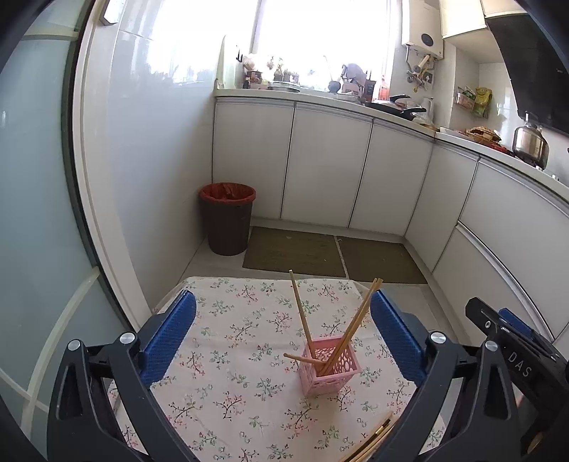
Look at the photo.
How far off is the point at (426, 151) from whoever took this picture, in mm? 999
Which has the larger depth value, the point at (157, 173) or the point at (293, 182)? point at (293, 182)
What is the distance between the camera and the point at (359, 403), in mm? 299
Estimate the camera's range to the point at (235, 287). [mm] 530
